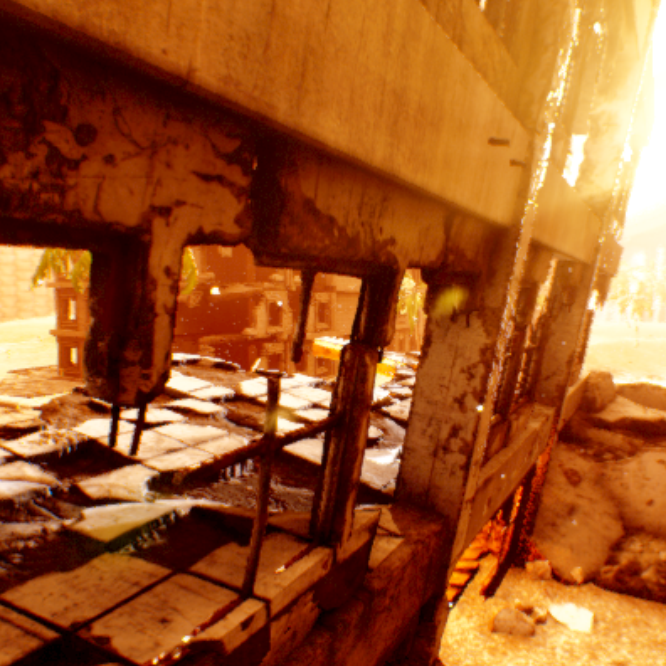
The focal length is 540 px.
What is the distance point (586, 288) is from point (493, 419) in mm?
3725

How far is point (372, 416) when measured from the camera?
6.90m

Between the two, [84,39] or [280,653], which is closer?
[84,39]

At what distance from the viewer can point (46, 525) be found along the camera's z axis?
3.36 meters

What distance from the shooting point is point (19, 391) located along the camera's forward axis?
107 ft

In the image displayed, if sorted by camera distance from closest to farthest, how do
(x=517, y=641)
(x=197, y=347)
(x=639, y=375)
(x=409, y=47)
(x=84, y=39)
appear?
(x=84, y=39) < (x=409, y=47) < (x=517, y=641) < (x=197, y=347) < (x=639, y=375)

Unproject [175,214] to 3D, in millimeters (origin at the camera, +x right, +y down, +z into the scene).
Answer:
(-419, -320, 1517)

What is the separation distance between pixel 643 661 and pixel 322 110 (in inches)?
311

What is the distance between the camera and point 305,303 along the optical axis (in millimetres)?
2263

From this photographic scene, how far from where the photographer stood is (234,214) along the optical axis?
66.8 inches

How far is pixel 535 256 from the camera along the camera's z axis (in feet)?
17.4

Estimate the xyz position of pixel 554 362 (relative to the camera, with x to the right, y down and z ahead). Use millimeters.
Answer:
(3626, 486, 8467)

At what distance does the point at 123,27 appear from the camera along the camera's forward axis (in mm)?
1185

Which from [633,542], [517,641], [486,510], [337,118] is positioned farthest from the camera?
[633,542]

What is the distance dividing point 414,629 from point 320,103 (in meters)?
4.36

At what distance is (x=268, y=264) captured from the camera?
2.00 meters

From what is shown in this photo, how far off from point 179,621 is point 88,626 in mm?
356

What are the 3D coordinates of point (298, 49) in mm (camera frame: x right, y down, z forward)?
(-93, -835, 1634)

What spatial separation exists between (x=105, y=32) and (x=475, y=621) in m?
8.01

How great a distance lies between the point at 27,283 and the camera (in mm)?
74861

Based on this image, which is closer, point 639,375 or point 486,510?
point 486,510

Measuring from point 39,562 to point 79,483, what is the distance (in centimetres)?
117

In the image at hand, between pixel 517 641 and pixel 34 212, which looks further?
pixel 517 641
